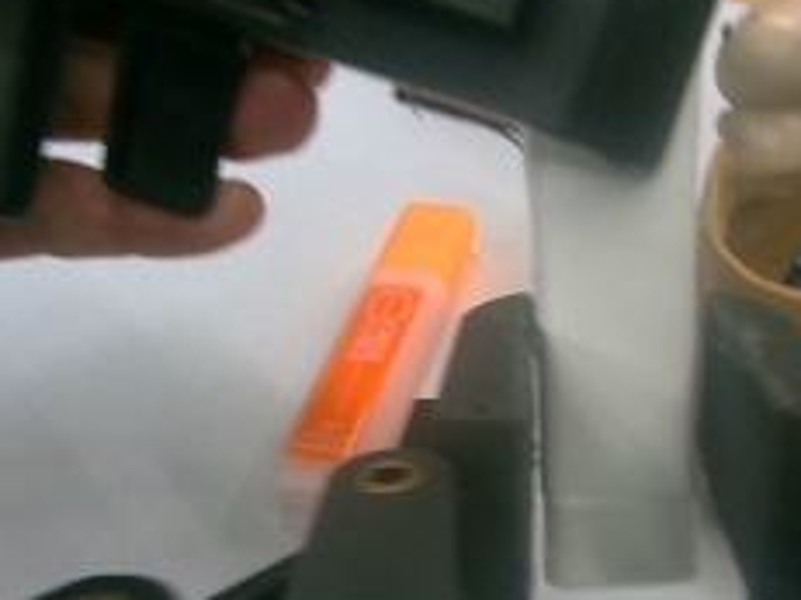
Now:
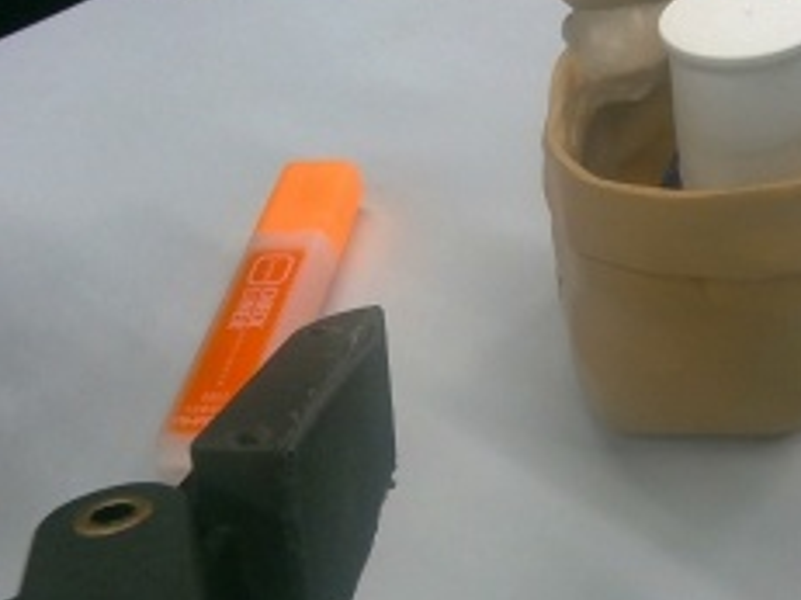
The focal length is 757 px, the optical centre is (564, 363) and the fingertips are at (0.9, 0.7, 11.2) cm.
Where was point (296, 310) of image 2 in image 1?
[411, 349]
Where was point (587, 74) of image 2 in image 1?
[741, 169]
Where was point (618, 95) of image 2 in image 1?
[766, 190]
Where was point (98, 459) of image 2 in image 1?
[217, 477]
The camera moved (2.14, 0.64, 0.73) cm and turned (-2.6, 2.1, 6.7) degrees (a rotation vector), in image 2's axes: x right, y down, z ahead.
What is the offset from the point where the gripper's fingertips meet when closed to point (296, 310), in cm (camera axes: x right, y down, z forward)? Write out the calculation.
Same point in image 1: (411, 349)
Lens distortion: small
Corrected for the turn = (411, 349) rotated by (2.6, -2.1, -6.7) degrees = (379, 334)
Parallax in x = 379 - 296 = 83 px
Pixels from centre = 379 - 564 = -185 px
Depth = (focal length * move right - pixels from centre * move ahead) / parallax = (757 * 2.14 - (-185) * 0.73) / 83 = (1619.98 - (-135.05)) / 83 = 1755.03 / 83 = 21.1 cm
Right of the camera = (x - centre x) * depth / focal length = (296 - 564) * 21.1 / 757 = -7.5 cm
Down from the camera = (y - centre y) * depth / focal length = (310 - 363) * 21.1 / 757 = -1.5 cm
From the fingertips = (right, down, depth) - fingertips = (-7.5, -1.5, 21.1) - (0.9, 0.7, 11.2) = (-8.4, -2.2, 9.9) cm
Would the fingertips close on that exact spot? no
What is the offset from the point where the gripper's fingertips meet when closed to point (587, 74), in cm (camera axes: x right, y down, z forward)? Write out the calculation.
Same point in image 1: (741, 169)
Lens distortion: small
Corrected for the turn = (741, 169) rotated by (2.6, -2.1, -6.7) degrees = (688, 116)
Parallax in x = 688 - 587 = 101 px
Pixels from centre = 688 - 564 = 124 px
Depth = (focal length * move right - pixels from centre * move ahead) / parallax = (757 * 2.14 - 124 * 0.73) / 101 = (1619.98 - 90.52) / 101 = 1529.46 / 101 = 15.1 cm
Right of the camera = (x - centre x) * depth / focal length = (587 - 564) * 15.1 / 757 = 0.5 cm
Down from the camera = (y - centre y) * depth / focal length = (74 - 363) * 15.1 / 757 = -5.8 cm
From the fingertips = (right, down, depth) - fingertips = (0.5, -5.8, 15.1) - (0.9, 0.7, 11.2) = (-0.4, -6.5, 3.9) cm
Would the fingertips close on that exact spot? no
